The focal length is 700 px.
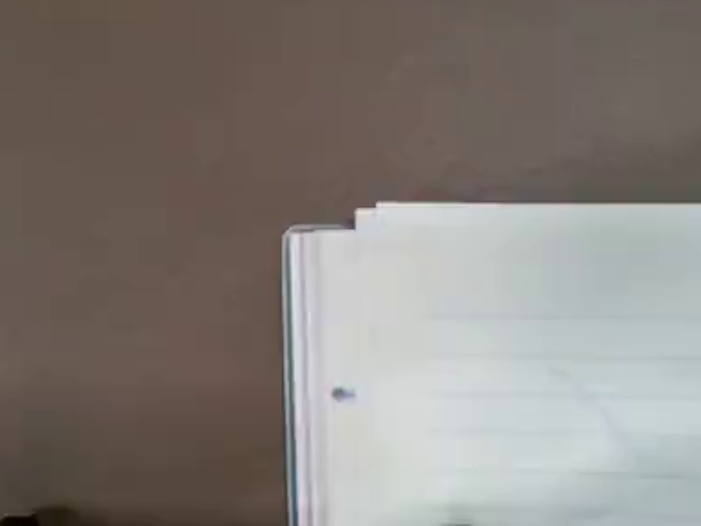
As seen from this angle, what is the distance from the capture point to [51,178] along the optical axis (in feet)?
0.480

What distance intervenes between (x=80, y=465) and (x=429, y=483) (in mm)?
74

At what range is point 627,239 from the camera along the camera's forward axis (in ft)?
0.486

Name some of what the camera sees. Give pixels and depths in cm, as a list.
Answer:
- page (589,385): 14.6 cm

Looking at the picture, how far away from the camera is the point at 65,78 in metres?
0.148

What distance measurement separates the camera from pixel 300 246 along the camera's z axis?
0.146 m

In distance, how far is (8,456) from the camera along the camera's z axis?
0.465 ft

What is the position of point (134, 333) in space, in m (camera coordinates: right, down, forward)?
(-0.046, 0.015, 0.145)

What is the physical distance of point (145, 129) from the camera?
0.148m

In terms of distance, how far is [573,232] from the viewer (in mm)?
147

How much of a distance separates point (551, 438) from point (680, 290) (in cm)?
4.0

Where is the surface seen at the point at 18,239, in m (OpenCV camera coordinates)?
(-0.071, -0.005, 0.145)

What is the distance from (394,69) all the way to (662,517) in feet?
0.354

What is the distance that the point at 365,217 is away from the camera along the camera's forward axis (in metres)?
0.146

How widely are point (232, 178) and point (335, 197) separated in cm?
2.2
